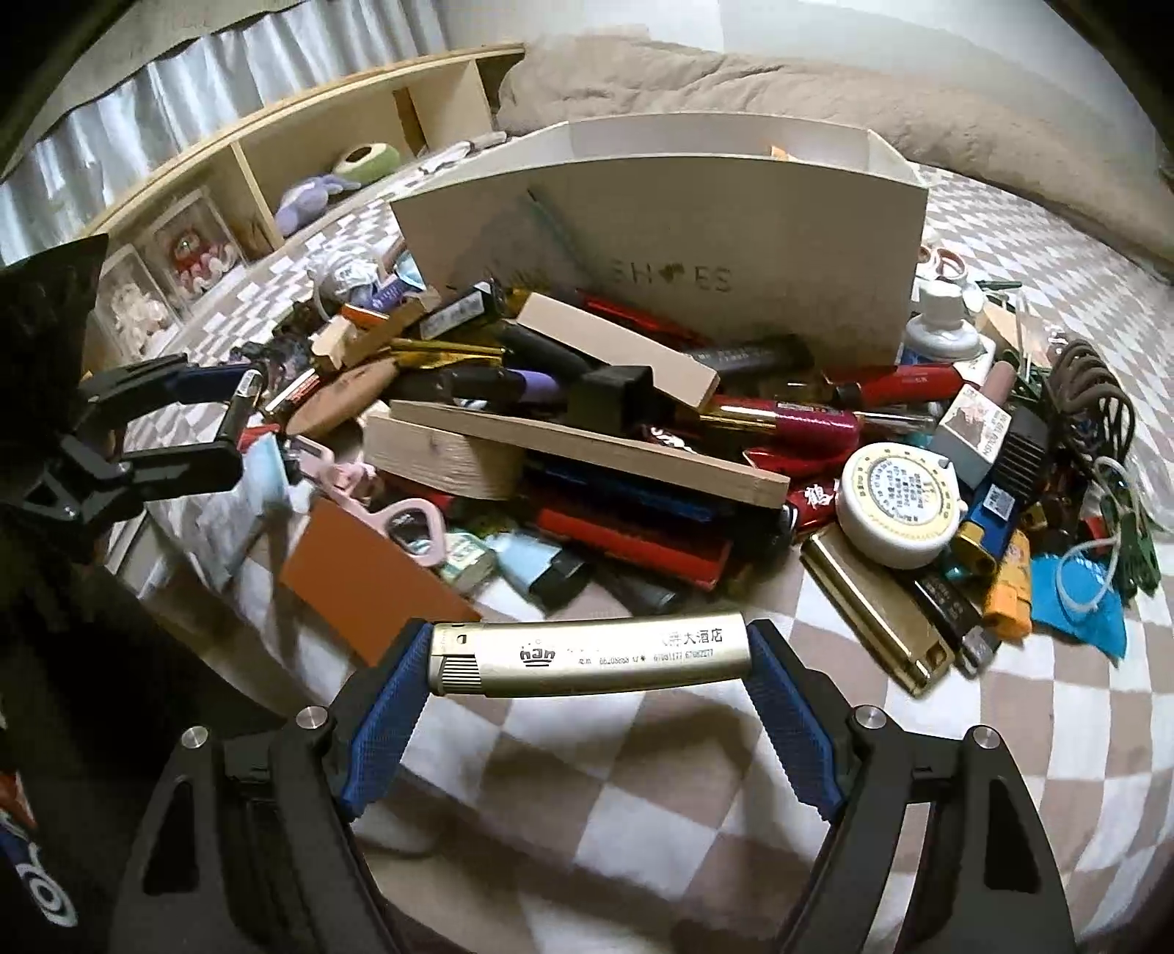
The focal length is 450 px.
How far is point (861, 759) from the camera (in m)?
0.062
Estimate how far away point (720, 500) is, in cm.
14.5
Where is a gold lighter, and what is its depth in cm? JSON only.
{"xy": [587, 652], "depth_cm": 10.6}
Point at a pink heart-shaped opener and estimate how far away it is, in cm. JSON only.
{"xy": [412, 521], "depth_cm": 17.9}
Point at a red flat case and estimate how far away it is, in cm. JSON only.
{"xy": [630, 539], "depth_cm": 15.5}
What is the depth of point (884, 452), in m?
0.152
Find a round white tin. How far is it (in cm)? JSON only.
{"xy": [899, 503], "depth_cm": 13.7}
